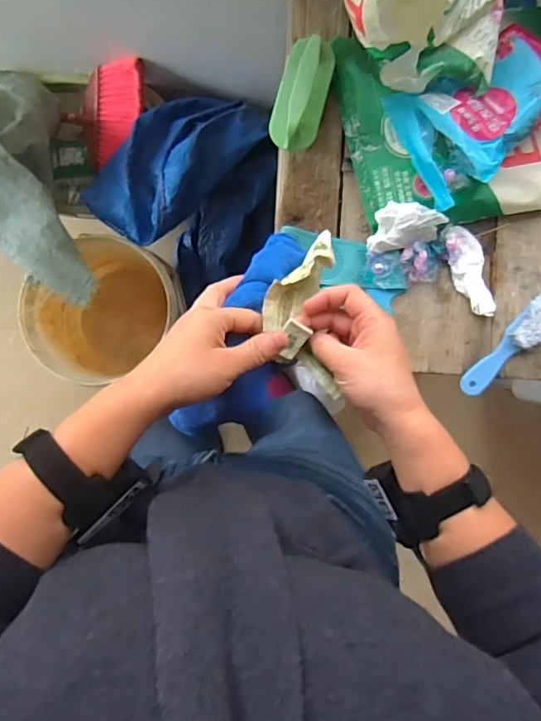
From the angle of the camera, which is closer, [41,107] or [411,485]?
[411,485]

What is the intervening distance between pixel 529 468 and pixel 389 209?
1.08 metres

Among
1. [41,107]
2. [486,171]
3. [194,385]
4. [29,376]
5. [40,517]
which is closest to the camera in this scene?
[40,517]

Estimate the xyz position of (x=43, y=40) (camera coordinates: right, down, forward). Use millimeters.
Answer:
(-456, -648, 1048)

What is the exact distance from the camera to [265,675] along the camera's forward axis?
238mm

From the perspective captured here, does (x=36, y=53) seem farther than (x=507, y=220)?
Yes

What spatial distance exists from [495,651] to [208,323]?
30.3 cm

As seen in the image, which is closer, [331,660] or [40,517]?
[331,660]

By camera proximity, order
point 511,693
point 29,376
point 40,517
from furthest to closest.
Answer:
point 29,376
point 40,517
point 511,693

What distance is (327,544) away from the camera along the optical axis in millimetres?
410

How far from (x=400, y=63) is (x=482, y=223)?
21.6cm

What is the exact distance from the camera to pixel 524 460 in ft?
4.65

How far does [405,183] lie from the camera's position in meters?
0.61

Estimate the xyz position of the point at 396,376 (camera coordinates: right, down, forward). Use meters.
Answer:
(0.097, 0.011, 0.405)

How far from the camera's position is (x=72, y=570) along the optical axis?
1.032ft

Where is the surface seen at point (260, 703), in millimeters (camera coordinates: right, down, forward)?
(-4, 139, 228)

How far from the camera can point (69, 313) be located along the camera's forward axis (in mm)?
1260

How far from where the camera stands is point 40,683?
0.752 ft

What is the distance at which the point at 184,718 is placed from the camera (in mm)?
207

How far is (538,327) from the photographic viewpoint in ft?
2.06

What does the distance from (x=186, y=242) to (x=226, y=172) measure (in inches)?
9.94

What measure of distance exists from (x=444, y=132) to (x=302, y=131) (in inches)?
6.42

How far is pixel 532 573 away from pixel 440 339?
33.5 cm
